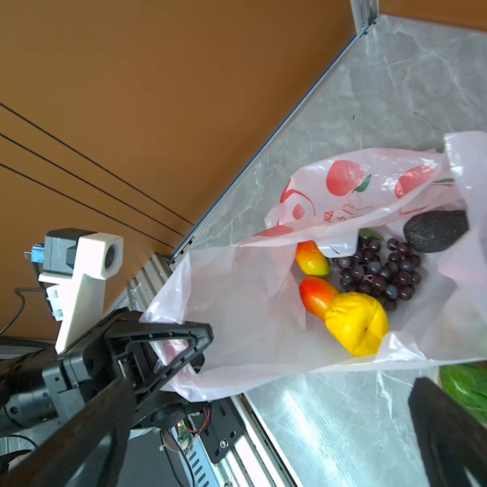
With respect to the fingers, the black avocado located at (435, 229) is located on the right.
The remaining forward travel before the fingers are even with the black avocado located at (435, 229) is 25.9 cm.
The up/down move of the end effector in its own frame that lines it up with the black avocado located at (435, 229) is 6.7 cm down.
